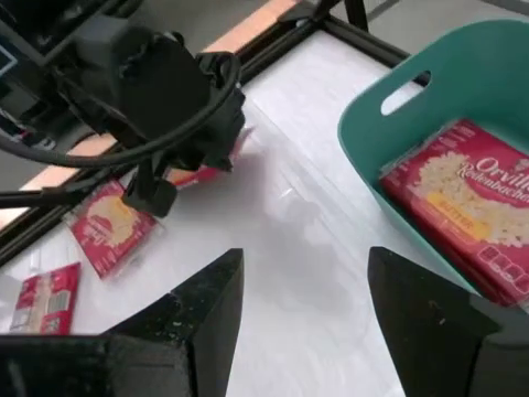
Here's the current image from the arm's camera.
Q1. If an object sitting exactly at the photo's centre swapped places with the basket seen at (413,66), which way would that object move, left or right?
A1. right

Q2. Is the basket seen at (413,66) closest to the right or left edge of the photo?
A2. right

